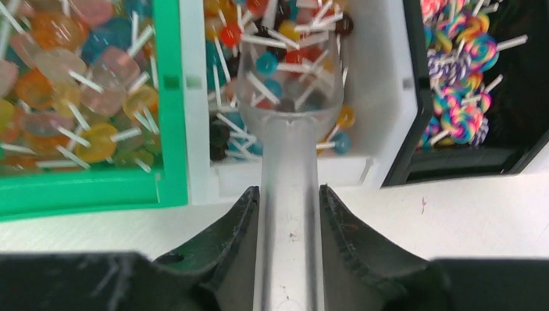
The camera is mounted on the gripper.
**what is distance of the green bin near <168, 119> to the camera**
15.0 cm

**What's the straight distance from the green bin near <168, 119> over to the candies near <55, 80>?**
7.9 cm

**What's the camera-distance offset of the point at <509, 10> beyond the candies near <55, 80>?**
5.4 cm

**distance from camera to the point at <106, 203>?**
17.9 cm

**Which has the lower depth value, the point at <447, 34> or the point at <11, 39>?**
The point at <11, 39>

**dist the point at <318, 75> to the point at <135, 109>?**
10.3 cm

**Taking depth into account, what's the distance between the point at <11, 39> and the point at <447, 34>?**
27.3 cm

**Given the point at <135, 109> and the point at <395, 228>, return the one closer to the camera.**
The point at <135, 109>

